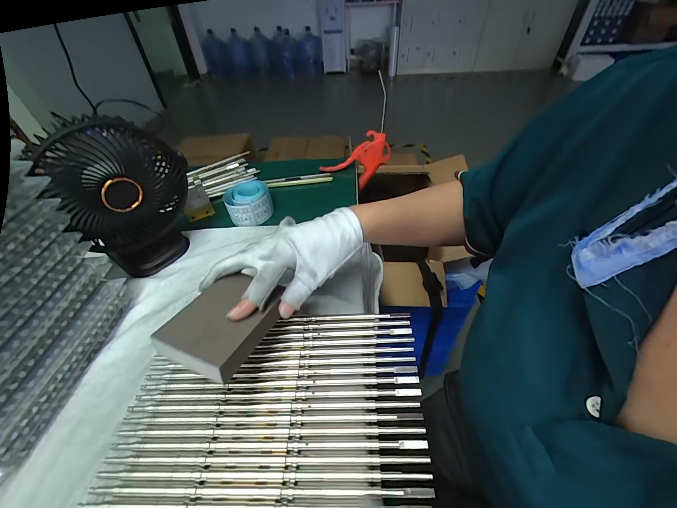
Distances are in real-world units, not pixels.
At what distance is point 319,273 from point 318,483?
163 millimetres

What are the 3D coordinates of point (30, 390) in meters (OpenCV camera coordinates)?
(-0.265, 0.118, 0.257)

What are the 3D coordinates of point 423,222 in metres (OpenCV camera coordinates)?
(0.097, -0.036, 0.341)

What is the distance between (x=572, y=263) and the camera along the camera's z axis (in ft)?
0.54

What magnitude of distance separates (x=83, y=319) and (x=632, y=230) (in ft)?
1.44

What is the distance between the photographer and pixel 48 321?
0.880ft

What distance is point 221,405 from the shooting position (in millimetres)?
269

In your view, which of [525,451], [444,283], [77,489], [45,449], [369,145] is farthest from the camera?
[444,283]

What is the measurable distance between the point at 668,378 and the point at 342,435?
0.21 metres

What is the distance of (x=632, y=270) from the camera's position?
15.2 centimetres

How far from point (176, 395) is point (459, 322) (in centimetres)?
64.5

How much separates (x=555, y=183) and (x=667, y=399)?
14.1cm

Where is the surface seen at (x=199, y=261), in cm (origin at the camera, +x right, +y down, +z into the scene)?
(-18.6, 0.9, 39.9)

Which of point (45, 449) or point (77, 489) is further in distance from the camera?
point (45, 449)

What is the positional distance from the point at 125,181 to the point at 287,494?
1.126ft

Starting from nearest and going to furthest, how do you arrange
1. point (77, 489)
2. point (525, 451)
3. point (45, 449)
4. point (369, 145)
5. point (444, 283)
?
point (525, 451) < point (77, 489) < point (45, 449) < point (369, 145) < point (444, 283)

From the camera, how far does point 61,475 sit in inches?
9.74

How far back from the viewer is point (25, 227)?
247 mm

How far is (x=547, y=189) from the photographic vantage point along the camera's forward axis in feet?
0.72

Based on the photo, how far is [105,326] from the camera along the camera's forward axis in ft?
1.10

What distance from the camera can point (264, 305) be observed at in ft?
0.86

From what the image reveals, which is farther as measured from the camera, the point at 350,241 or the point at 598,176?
the point at 350,241

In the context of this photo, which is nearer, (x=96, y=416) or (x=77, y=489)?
(x=77, y=489)
